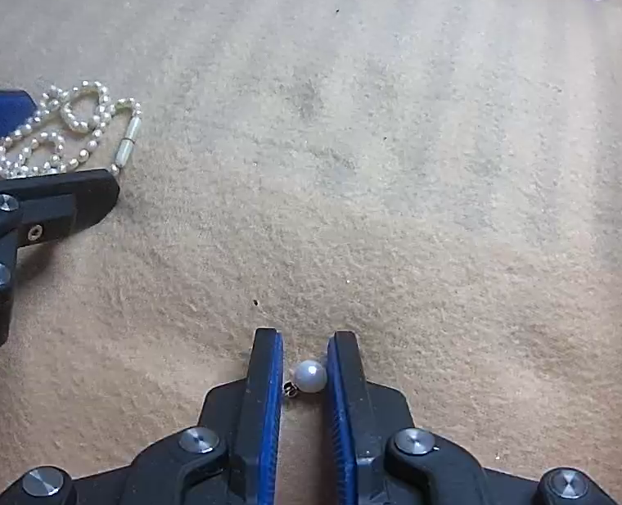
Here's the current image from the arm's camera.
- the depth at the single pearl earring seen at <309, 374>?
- 4.8 in
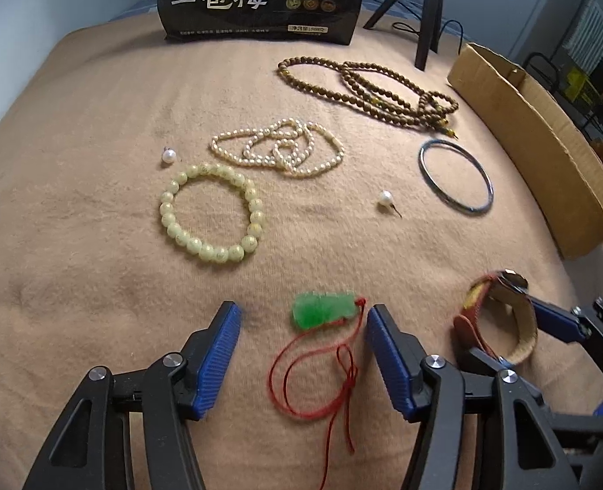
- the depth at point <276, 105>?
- 7.3 in
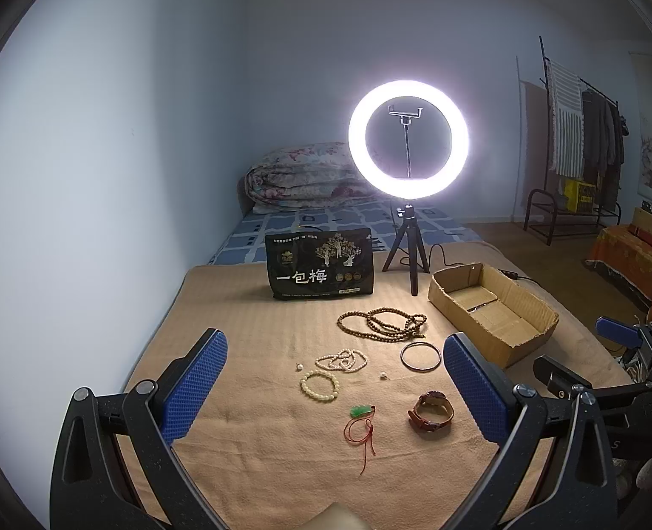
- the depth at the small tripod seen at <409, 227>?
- 23.0 in
